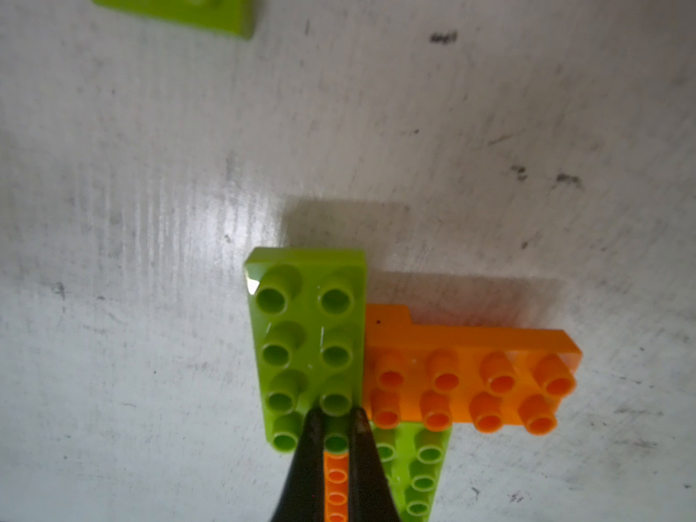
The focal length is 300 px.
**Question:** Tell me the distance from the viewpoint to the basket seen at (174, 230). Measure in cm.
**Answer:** I can't see the basket here.

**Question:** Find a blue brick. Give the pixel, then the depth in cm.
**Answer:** The camera can't see the blue brick from here.

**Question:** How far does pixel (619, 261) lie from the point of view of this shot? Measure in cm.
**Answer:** approximately 11.0 cm

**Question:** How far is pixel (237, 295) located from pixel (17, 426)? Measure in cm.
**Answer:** approximately 12.7 cm

